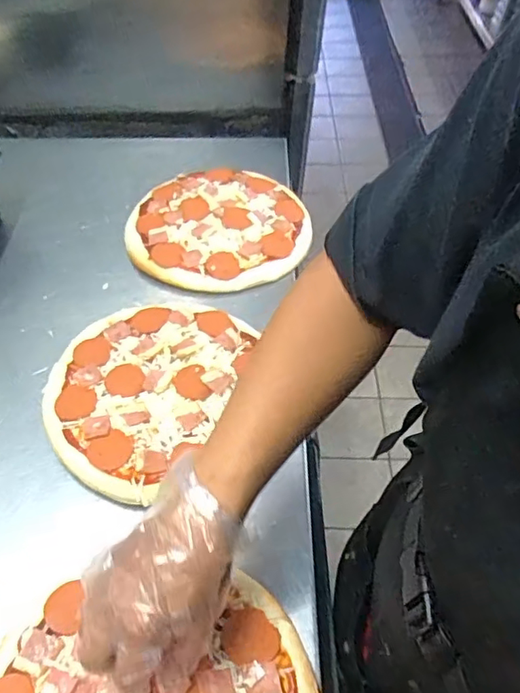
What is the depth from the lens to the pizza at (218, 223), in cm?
75.0
